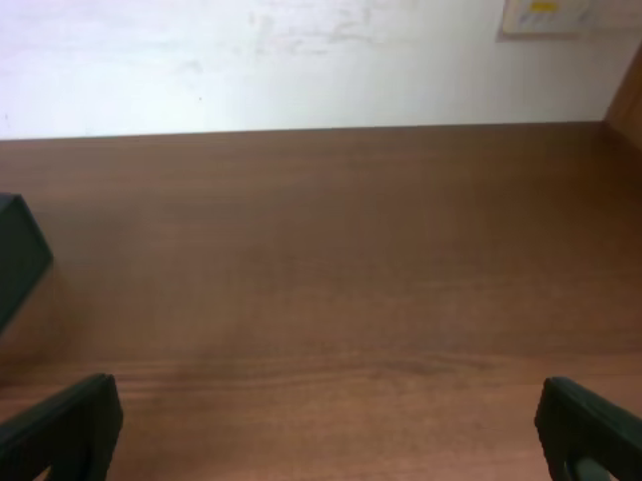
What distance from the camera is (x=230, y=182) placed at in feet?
1.815

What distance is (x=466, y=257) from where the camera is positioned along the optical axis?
462 mm

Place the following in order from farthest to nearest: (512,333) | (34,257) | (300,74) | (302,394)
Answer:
(300,74)
(34,257)
(512,333)
(302,394)

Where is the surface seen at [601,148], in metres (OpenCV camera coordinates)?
(0.422, -0.138, 0.640)

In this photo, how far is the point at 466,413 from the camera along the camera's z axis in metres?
0.333

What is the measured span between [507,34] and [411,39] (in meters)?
0.135

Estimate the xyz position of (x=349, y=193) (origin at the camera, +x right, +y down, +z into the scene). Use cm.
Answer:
(3.6, -5.9, 54.2)

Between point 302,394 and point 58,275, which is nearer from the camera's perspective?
point 302,394

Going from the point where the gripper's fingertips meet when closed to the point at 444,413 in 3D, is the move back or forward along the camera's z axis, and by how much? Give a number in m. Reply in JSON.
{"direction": "forward", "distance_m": 0.238}

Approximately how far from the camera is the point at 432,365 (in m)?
0.364

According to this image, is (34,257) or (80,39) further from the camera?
(80,39)

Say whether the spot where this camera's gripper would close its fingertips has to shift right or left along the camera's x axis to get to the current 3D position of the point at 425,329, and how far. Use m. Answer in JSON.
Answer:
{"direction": "right", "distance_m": 0.094}

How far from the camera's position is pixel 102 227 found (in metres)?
0.485

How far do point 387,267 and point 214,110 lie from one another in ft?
1.164

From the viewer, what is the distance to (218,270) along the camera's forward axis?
44.0 centimetres

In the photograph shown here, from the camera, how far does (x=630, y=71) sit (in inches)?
25.29

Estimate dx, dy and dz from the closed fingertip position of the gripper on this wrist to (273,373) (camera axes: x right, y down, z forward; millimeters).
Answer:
(-40, 74, 261)

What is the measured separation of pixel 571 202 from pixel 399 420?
380mm

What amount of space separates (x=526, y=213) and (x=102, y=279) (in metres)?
0.478

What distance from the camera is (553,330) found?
39.3 cm

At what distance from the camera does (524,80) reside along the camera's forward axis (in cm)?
64.1

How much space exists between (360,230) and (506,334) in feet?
0.611

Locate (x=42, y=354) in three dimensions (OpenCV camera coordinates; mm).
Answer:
(-233, 96, 364)

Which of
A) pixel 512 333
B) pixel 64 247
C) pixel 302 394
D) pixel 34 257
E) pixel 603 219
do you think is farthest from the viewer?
pixel 603 219

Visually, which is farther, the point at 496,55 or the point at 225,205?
the point at 496,55

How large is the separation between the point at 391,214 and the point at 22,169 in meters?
0.480

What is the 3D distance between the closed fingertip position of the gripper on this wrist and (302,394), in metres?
0.263
